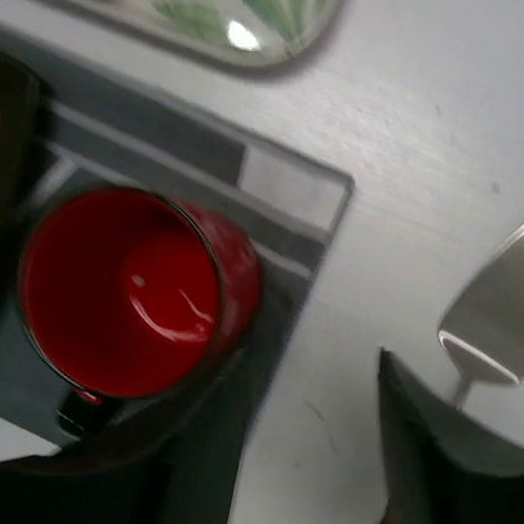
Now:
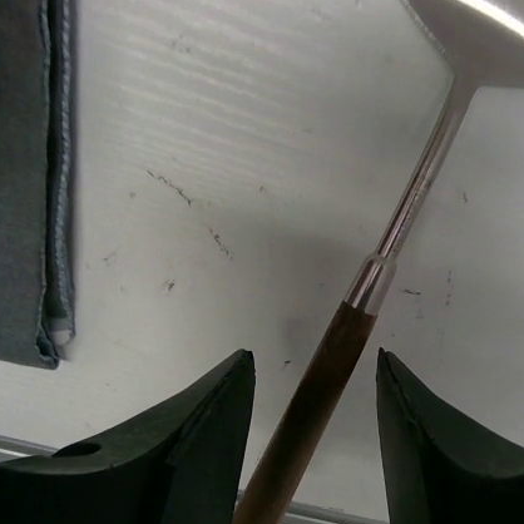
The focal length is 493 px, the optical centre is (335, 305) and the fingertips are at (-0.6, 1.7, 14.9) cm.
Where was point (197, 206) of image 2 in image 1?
[325, 422]
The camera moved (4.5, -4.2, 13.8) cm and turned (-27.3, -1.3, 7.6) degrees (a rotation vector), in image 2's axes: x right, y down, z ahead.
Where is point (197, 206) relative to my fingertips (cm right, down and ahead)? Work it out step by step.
Match in image 1: (325, 422)
Lens distortion: small
Corrected for the turn = (325, 422) rotated by (27.3, 1.3, -7.6) degrees = (336, 183)
Disparity in x = 336 − 197 = 139 px
Pixels from centre = 336 − 335 = 1 px
Depth = (focal length × move right − pixels from centre × move ahead) / disparity = (493 × 4.5 − 1 × 13.8) / 139 = (2218.5 − 13.8) / 139 = 2204.7 / 139 = 15.9 cm
Right of the camera = (x − centre x) × depth / focal length = (197 − 335) × 15.9 / 493 = -4.5 cm
Down from the camera = (y − centre y) × depth / focal length = (206 − 305) × 15.9 / 493 = -3.2 cm
Offset = (right, down, depth) − fingertips = (-4.5, -3.2, 15.9) − (-0.6, 1.7, 14.9) = (-3.9, -4.9, 1.0) cm
Is that point where the fingertips would close? no
